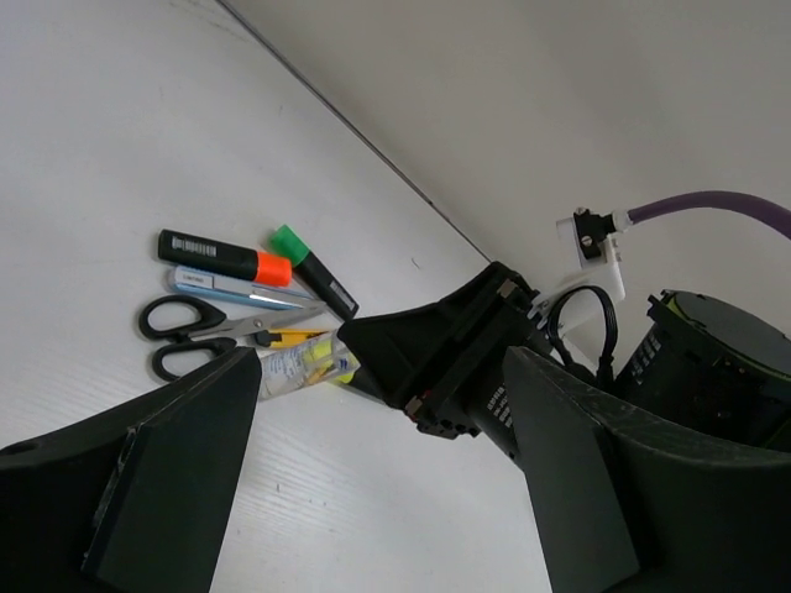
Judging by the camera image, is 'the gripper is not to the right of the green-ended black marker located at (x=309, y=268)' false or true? false
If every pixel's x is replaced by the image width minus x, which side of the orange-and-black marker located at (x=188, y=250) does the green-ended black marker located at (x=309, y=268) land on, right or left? left
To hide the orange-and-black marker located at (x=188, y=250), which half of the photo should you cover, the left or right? left
